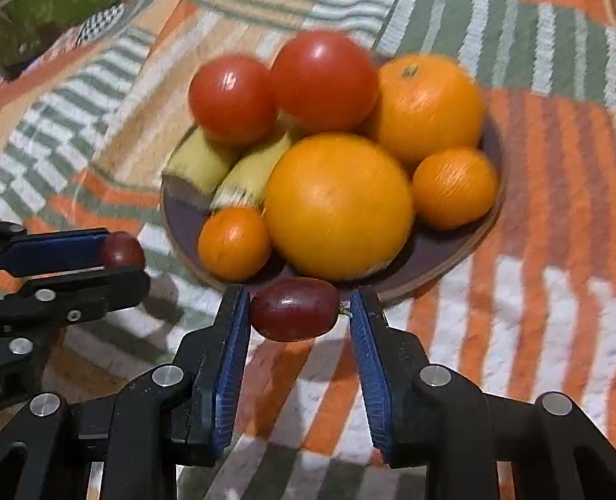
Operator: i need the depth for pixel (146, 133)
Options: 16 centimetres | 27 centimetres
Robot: 27 centimetres
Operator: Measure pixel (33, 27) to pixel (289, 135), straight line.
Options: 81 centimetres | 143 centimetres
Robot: 143 centimetres
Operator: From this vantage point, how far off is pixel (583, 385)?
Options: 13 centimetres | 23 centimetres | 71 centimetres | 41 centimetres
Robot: 13 centimetres
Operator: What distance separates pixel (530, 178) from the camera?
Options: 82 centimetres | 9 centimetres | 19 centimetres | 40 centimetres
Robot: 19 centimetres
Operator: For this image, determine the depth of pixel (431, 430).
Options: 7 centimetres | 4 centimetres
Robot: 7 centimetres
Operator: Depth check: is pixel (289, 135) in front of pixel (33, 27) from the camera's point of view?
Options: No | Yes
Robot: Yes
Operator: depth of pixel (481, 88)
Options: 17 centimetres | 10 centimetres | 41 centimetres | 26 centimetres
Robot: 26 centimetres
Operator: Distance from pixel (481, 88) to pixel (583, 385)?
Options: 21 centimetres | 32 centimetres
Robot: 21 centimetres
